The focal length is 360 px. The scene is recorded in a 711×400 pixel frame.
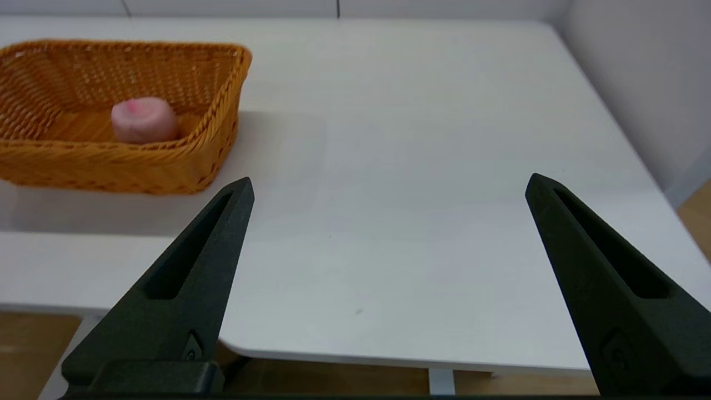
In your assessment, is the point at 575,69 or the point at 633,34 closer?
the point at 633,34

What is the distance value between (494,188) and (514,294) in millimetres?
121

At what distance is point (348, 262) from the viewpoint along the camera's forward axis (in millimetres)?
303

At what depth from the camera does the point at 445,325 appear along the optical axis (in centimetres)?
27.0

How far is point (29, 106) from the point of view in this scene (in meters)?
0.401

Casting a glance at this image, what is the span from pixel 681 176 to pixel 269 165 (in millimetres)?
471

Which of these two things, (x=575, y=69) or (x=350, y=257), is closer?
(x=350, y=257)

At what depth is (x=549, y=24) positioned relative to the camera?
64.6 centimetres

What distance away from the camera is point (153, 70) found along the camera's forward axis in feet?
1.317

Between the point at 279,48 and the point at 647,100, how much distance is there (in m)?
0.509

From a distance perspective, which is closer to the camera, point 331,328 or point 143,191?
point 331,328

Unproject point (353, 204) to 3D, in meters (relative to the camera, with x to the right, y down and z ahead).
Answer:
(0.028, -0.008, 0.343)

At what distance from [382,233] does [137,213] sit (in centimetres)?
22.7

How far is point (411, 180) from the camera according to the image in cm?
36.6

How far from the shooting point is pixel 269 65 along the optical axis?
0.503 m

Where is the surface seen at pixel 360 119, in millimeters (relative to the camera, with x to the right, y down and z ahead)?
(45, -111, 429)

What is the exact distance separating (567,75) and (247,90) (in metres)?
0.481

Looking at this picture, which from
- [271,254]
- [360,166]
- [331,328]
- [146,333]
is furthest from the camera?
[360,166]

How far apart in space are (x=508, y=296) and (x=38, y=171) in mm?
436

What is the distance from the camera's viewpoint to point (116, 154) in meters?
0.294

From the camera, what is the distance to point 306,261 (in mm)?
302

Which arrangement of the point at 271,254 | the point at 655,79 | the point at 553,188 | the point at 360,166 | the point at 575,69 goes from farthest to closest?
the point at 575,69
the point at 655,79
the point at 360,166
the point at 271,254
the point at 553,188

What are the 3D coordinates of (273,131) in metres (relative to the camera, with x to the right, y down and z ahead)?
(-0.057, -0.092, 0.409)
